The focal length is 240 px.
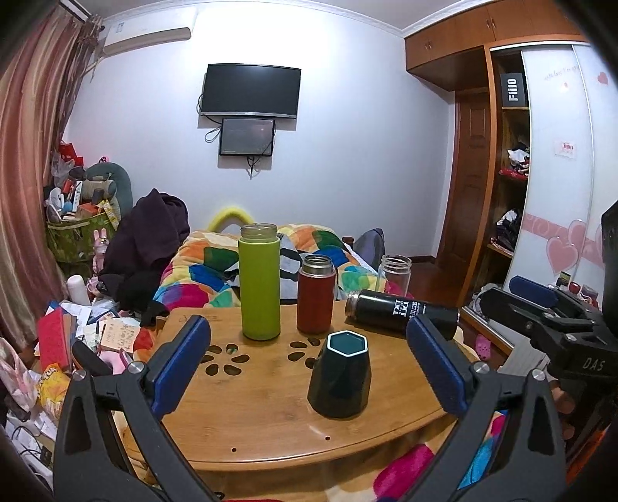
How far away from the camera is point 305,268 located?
14.50 inches

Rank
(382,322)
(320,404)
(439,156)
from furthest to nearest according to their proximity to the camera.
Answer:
1. (439,156)
2. (382,322)
3. (320,404)

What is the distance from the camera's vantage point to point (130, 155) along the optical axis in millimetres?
1373

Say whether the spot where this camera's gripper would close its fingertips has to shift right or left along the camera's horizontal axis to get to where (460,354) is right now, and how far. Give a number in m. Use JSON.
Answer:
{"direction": "right", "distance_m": 0.059}

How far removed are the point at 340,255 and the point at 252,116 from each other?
128.1 cm

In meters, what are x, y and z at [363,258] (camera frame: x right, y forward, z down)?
(0.461, 1.997, 0.076)

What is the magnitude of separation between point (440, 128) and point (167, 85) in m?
2.67

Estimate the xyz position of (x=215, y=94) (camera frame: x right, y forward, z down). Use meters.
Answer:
(-0.697, 1.380, -1.143)

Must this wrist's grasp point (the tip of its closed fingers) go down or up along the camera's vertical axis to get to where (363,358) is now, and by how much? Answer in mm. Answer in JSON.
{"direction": "down", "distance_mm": 74}

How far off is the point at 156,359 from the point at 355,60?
2.36m

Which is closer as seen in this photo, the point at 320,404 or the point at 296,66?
the point at 320,404

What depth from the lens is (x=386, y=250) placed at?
2347mm

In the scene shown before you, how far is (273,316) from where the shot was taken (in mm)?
360

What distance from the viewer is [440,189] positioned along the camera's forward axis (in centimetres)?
232.0

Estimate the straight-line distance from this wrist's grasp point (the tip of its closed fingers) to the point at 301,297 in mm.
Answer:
252

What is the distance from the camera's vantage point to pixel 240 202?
1.79 metres

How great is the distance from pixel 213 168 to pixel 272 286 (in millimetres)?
1610

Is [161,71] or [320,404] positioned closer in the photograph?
[320,404]

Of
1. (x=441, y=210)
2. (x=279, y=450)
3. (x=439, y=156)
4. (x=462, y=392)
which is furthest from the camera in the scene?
(x=441, y=210)

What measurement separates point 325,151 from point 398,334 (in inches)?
68.47

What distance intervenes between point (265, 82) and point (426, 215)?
2060mm

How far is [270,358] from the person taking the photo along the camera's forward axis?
0.32m

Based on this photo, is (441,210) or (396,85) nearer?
(396,85)

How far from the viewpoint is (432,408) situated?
221 mm

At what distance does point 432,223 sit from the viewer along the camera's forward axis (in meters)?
2.42

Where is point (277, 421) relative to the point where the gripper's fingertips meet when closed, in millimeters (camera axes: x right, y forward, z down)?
(-36, 81, 157)

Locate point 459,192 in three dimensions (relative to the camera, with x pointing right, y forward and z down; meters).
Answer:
(1.594, 2.115, -0.612)
